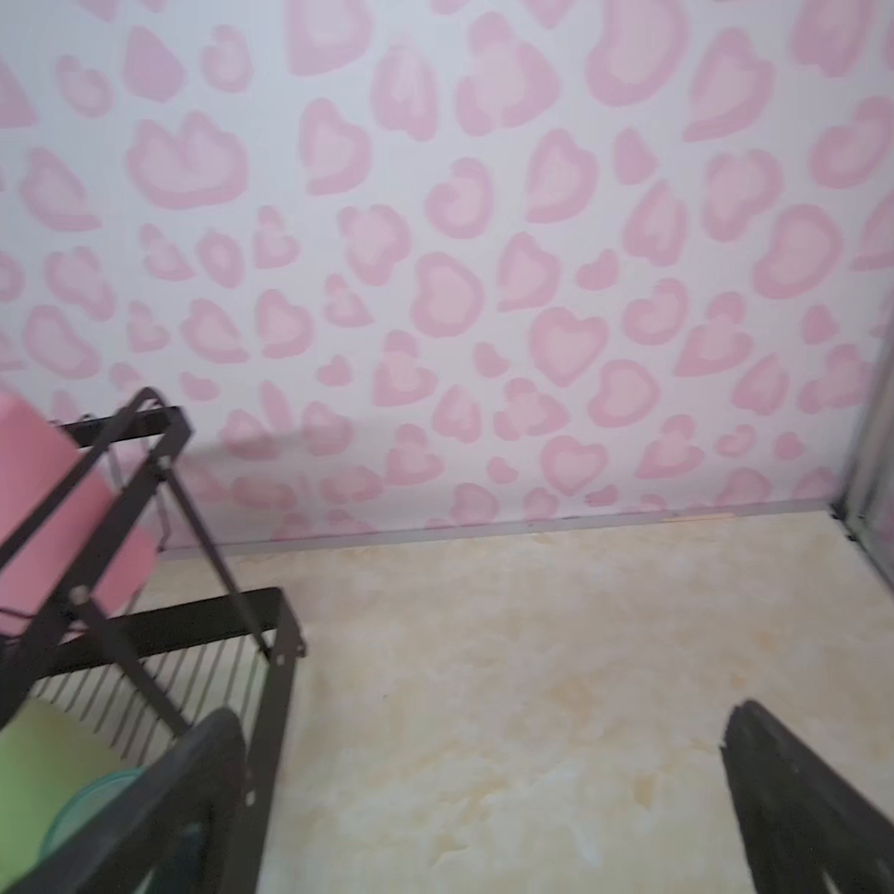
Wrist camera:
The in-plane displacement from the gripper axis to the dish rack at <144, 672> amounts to 16 centimetres left and 12 centimetres down.
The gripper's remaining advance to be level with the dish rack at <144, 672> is 12 centimetres.
